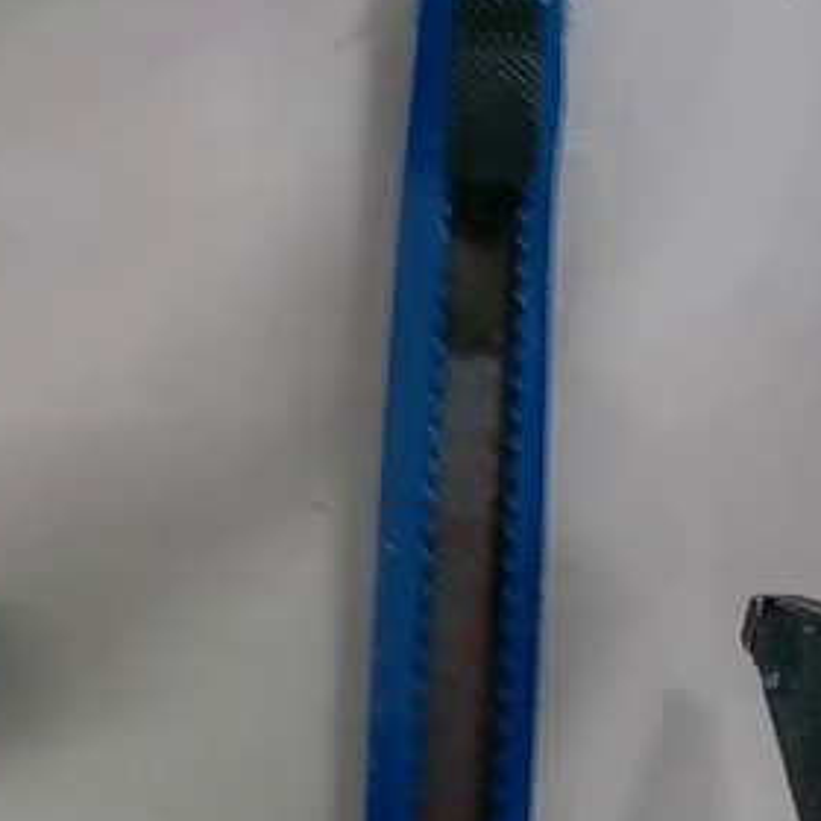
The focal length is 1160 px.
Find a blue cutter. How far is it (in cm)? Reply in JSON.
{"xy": [467, 385], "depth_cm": 10.3}
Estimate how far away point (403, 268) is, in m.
0.105
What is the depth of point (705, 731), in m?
0.105
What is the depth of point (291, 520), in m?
0.104
